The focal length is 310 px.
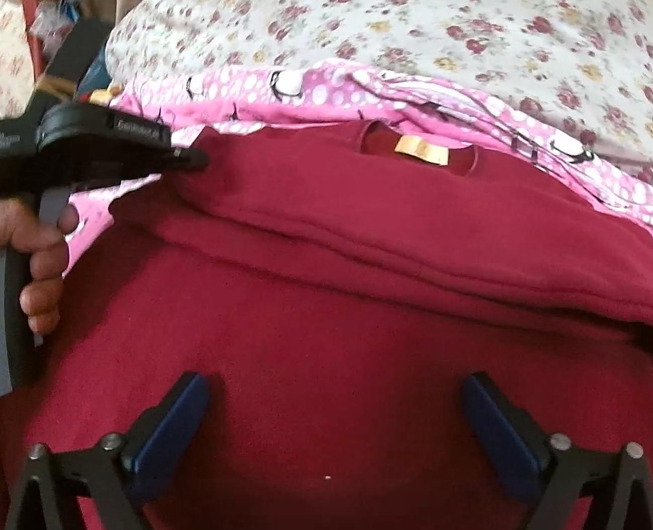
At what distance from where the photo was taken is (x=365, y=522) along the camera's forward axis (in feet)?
0.230

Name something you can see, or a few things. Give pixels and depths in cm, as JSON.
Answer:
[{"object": "red shirt", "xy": [346, 346], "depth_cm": 11.4}, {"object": "tan label", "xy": [420, 148], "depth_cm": 24.9}]

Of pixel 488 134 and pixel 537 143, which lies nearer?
pixel 537 143

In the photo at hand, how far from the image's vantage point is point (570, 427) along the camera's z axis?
77 millimetres

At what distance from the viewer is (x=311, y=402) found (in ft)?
0.326

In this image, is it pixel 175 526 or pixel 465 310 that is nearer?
pixel 175 526

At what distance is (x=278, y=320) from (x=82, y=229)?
0.787 ft

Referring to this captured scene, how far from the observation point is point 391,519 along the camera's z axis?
70 millimetres

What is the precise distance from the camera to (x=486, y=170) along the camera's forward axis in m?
0.210

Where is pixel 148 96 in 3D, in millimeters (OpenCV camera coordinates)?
(-330, -320, 443)

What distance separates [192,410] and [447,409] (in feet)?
0.287

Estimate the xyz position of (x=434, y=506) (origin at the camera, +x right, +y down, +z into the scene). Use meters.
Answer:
(0.034, 0.076, 0.071)

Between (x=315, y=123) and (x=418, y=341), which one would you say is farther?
(x=315, y=123)

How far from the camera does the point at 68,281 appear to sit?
0.153m

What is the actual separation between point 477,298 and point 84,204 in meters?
0.380

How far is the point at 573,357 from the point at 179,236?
0.214 meters

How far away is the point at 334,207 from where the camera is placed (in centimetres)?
15.6

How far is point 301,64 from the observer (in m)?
0.335
